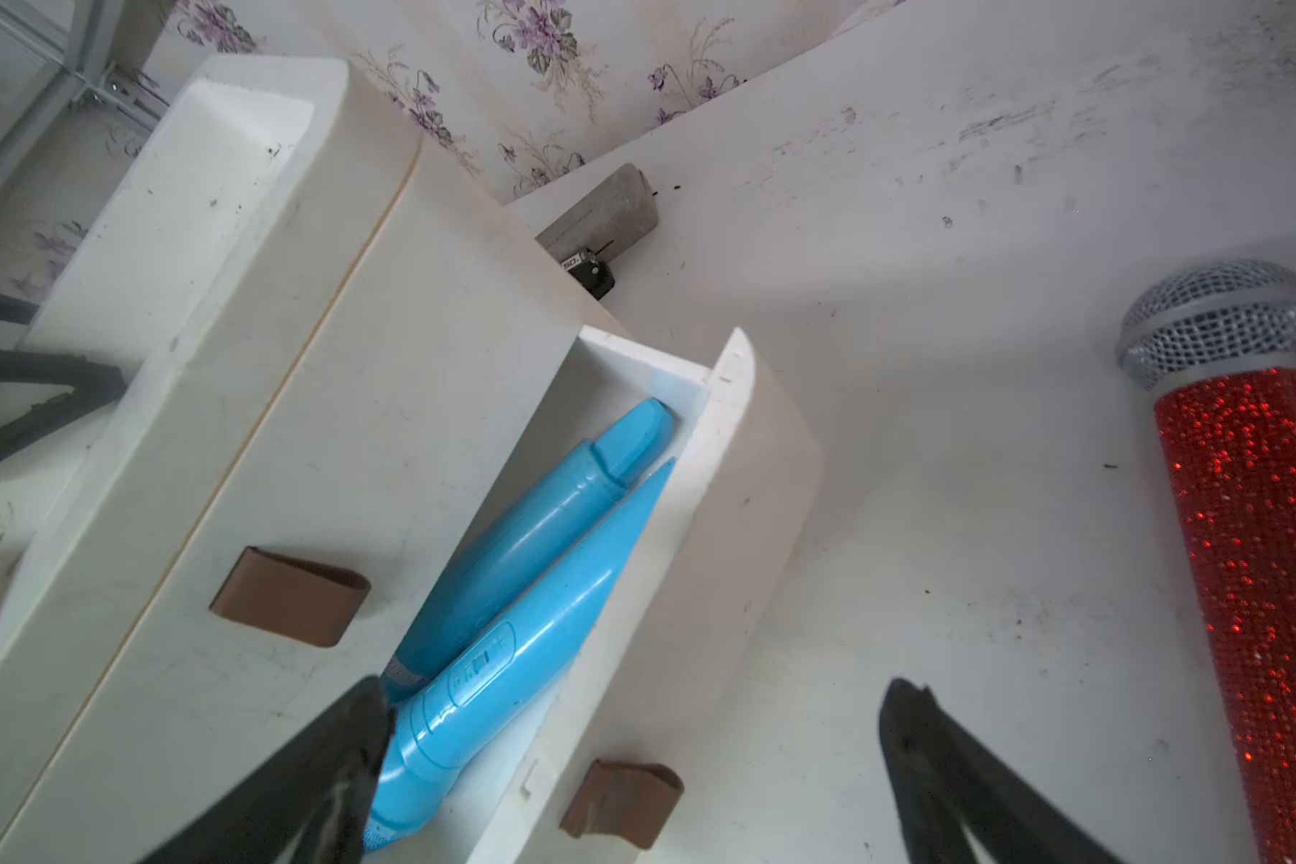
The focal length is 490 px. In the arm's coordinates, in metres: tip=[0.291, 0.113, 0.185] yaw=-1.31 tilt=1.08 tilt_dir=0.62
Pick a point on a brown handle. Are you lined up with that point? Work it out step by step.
Brown handle: at (623, 803)
Spot straight below the gripper: (842, 717)
Offset right in the image ≈ -0.039 m
Offset up in the image ≈ -0.022 m
Image right, in the arm's axes = (cos(yaw), sin(yaw)) = (cos(-1.31), sin(-1.31)) = (0.258, -0.966)
Image up, in the arm's axes = (-sin(yaw), cos(yaw)) = (0.966, 0.258)
Move = offset right × image right + offset up × image up = -0.039 × (0.258, -0.966) + (-0.022) × (0.966, 0.258) = (-0.031, 0.032) m
Target = tip + move = (0.291, 0.113) + (-0.031, 0.032) = (0.260, 0.145) m
Distance to move = √((-0.031)² + 0.032²) = 0.045 m
Lined up (within 0.02 m)? 0.045 ≥ 0.02, so no
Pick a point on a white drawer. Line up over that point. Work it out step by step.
White drawer: at (746, 486)
Spot straight below the gripper: (842, 717)
Offset right in the image ≈ 0.012 m, ignoring height (the point only appears left of the landing spot because of the viewpoint)
Offset up in the image ≈ 0.059 m
Image right, in the arm's axes = (cos(yaw), sin(yaw)) = (cos(-1.31), sin(-1.31)) = (0.258, -0.966)
Image up, in the arm's axes = (-sin(yaw), cos(yaw)) = (0.966, 0.258)
Move = offset right × image right + offset up × image up = 0.012 × (0.258, -0.966) + 0.059 × (0.966, 0.258) = (0.060, 0.004) m
Target = tip + move = (0.291, 0.113) + (0.060, 0.004) = (0.351, 0.117) m
Distance to move = √(0.060² + 0.004²) = 0.060 m
Lined up to begin with (within 0.02 m)? 0.060 ≥ 0.02, so no
